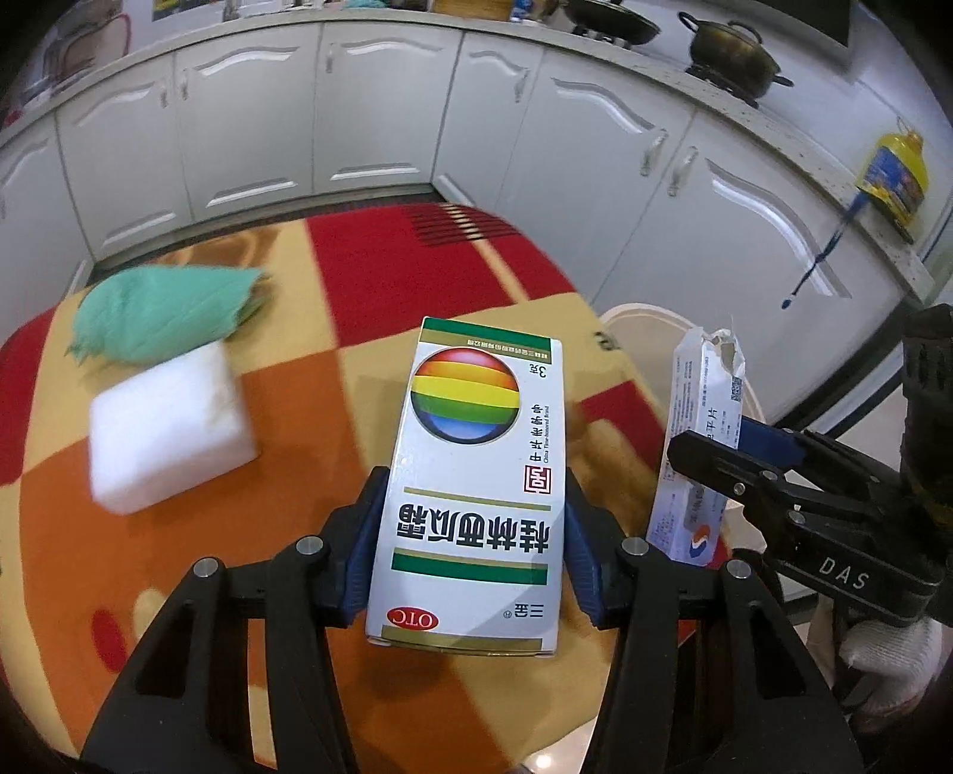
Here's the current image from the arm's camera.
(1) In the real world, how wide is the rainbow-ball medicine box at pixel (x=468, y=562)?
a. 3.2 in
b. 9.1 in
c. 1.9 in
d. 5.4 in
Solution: c
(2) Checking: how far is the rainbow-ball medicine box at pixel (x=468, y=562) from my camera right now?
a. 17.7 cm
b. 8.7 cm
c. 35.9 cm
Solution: b
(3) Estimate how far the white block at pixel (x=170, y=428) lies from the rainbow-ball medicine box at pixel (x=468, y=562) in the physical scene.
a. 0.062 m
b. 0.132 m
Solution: b
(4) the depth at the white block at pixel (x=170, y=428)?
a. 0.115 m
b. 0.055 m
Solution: a
